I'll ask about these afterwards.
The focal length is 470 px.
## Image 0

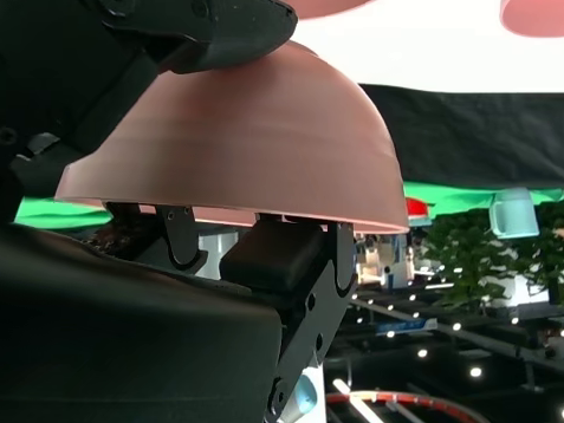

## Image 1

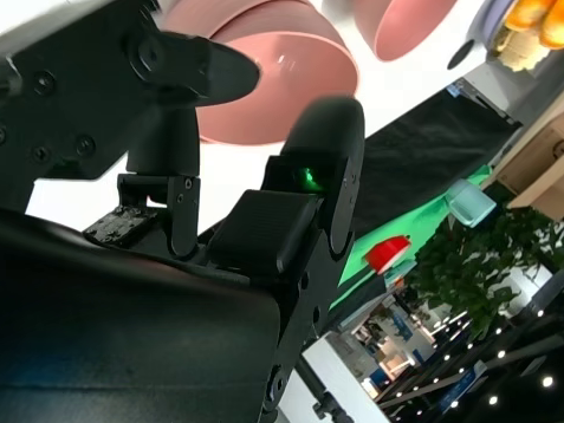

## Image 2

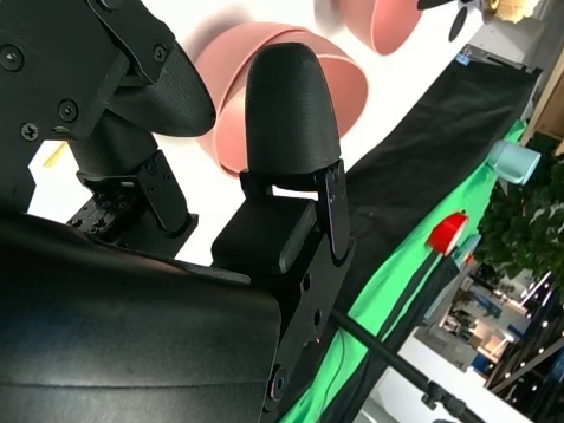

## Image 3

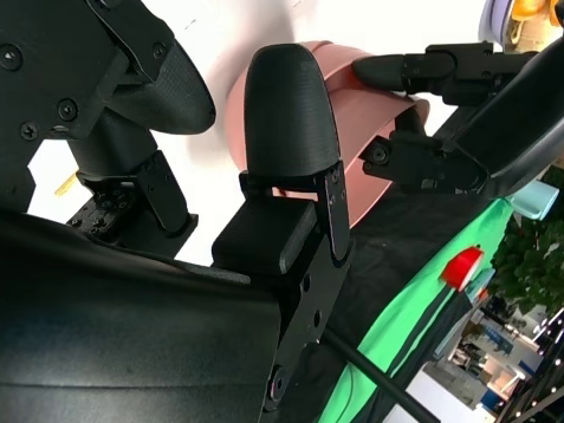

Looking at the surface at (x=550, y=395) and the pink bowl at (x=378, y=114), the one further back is the surface at (x=550, y=395).
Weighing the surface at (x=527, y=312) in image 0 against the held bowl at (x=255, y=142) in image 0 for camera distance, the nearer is the held bowl at (x=255, y=142) in image 0.
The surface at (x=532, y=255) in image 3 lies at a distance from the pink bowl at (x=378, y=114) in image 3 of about 3768 millimeters.
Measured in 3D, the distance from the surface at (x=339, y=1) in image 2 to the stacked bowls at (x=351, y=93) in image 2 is 118 millimeters.
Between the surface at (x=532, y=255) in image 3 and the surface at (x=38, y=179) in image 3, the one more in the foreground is the surface at (x=38, y=179) in image 3.
